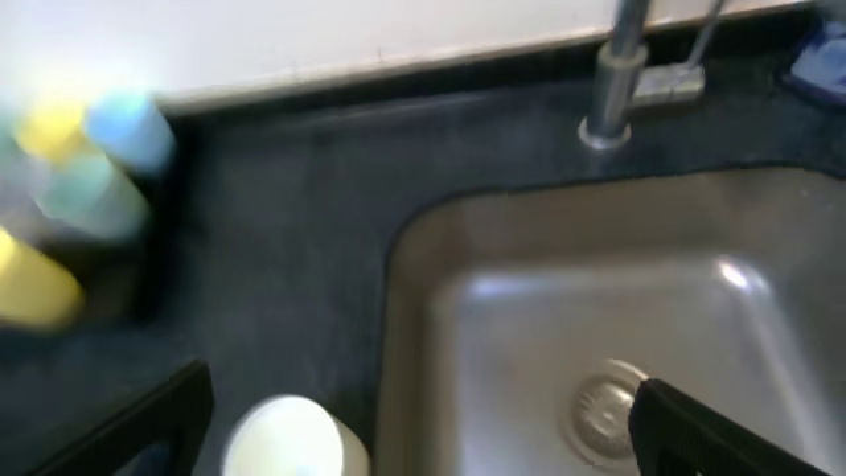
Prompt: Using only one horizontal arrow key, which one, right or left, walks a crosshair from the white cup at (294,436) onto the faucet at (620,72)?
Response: right

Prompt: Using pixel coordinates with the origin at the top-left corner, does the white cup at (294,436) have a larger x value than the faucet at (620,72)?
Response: no

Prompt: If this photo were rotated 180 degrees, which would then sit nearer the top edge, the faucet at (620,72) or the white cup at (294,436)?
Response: the white cup

